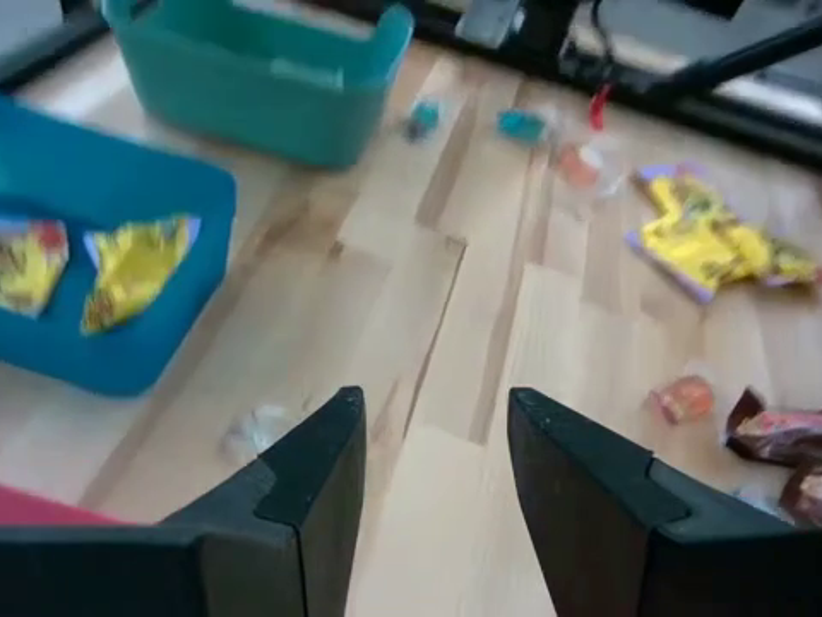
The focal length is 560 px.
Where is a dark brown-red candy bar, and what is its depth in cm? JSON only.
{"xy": [788, 437], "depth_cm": 31.3}
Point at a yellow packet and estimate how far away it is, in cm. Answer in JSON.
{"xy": [137, 254], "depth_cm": 31.4}
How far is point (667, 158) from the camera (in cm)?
52.8
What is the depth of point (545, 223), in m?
0.432
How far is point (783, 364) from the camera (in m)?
0.381
